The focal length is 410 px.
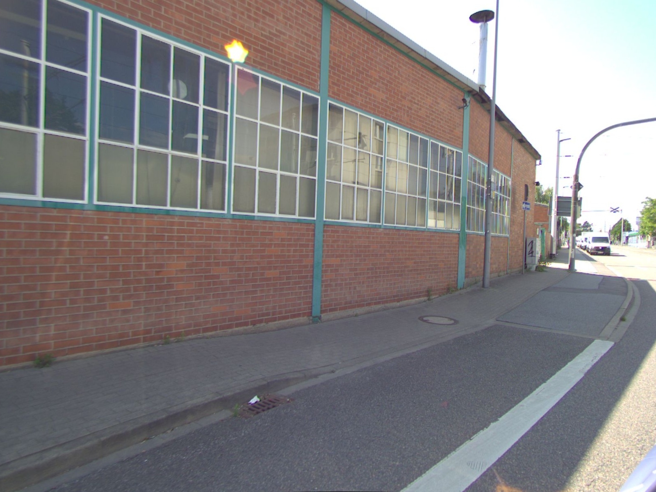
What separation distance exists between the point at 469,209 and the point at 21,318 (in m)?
9.67

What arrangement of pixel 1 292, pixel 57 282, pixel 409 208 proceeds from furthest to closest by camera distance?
pixel 409 208 > pixel 57 282 > pixel 1 292

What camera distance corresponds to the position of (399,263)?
8.44 metres

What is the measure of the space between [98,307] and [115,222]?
905 mm

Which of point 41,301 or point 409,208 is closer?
point 41,301

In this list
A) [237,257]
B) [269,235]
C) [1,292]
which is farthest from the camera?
[269,235]

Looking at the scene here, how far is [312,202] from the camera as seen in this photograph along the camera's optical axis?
6.76 meters

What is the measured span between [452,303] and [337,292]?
3197mm

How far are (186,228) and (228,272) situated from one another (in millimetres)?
812

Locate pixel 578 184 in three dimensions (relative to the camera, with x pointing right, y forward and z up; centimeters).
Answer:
(1121, 1778, 264)

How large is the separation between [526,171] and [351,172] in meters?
11.5

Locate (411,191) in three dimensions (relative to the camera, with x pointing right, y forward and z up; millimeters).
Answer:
(1909, 9133, 1192)

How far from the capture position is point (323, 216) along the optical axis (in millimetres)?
6811

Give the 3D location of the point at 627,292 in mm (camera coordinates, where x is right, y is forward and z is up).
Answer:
(8132, 10746, -1211)

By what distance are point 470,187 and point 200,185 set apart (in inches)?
303

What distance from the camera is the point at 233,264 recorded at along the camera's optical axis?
5662 mm

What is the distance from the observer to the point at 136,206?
4.77 m

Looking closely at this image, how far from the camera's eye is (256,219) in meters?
5.89

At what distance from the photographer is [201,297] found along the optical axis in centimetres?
535

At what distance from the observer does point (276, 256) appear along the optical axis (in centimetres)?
618

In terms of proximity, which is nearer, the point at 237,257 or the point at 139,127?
the point at 139,127

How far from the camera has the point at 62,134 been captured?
4704 millimetres

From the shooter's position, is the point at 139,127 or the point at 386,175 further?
the point at 386,175
